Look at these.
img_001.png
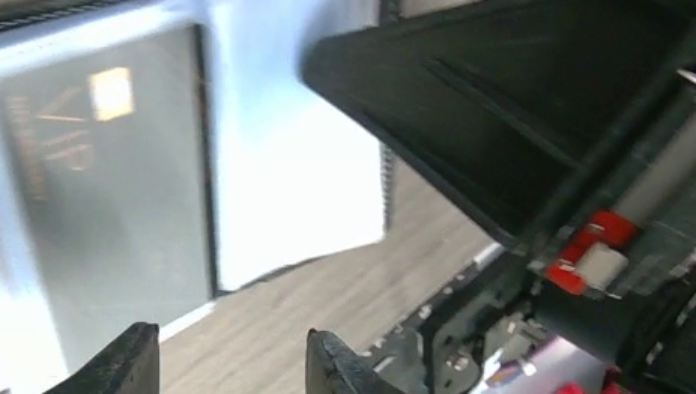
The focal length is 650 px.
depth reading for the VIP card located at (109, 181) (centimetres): 15.4
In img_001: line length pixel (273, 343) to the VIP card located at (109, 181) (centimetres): 11.9
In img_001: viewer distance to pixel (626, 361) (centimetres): 33.4
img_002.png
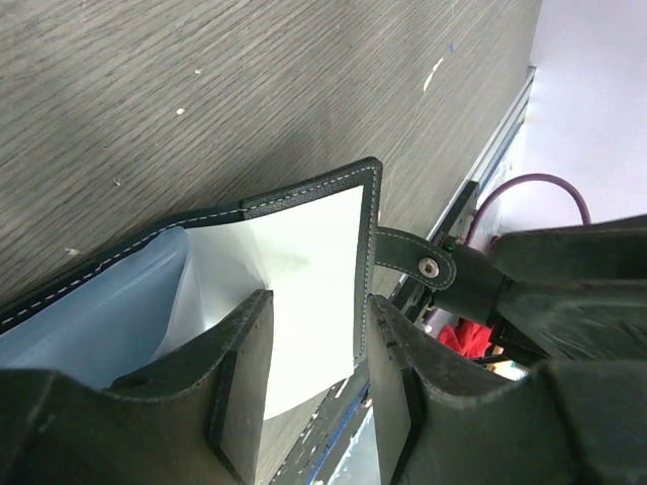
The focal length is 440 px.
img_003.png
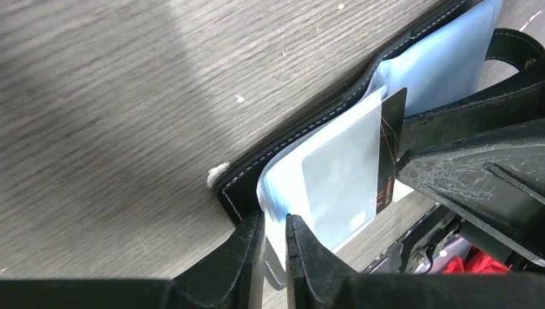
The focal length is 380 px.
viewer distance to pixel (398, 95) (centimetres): 15.7
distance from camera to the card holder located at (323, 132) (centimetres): 13.9
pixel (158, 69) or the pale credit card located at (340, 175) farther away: pale credit card located at (340, 175)
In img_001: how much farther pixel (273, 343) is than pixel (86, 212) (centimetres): 9.9
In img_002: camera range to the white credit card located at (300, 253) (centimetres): 15.4
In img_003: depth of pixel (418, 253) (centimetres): 33.9
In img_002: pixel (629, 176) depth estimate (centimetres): 54.6
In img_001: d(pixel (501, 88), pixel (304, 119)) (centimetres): 5.7
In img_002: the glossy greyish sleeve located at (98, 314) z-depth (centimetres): 10.0
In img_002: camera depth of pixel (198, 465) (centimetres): 6.3
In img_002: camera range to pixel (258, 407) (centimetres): 11.6
